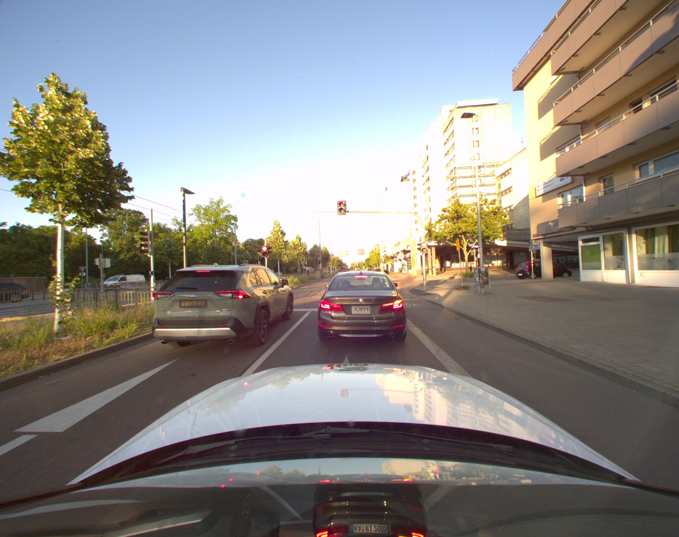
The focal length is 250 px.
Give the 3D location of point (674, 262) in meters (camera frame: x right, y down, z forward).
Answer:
(13.54, -0.20, 10.42)

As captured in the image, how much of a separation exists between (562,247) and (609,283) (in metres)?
29.3

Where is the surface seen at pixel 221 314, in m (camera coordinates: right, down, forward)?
(-2.12, 0.80, 4.38)

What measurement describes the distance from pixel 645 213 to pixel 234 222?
251 ft

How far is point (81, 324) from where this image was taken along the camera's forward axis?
5725 mm

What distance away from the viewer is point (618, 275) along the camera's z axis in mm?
12540

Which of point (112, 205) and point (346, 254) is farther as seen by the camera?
point (346, 254)

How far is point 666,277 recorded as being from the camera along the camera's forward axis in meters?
10.6

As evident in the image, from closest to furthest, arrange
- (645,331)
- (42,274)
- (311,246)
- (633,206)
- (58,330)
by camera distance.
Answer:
(645,331)
(58,330)
(633,206)
(42,274)
(311,246)

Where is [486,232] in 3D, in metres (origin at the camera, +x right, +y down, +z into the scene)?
(16.71, -3.99, 29.83)

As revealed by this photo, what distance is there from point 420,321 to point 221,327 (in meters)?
5.22

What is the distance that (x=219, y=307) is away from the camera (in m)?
4.40

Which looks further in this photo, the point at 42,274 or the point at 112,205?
the point at 42,274

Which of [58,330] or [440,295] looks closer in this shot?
[58,330]

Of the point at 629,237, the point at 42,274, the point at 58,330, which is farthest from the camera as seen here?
the point at 42,274

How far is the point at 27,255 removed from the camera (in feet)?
107

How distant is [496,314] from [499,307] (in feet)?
3.47

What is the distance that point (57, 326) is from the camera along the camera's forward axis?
6409 millimetres

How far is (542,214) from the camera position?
17189mm

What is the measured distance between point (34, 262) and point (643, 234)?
193 ft

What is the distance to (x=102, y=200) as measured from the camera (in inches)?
278

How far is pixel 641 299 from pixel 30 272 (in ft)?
181

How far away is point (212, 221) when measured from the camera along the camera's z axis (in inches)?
2546
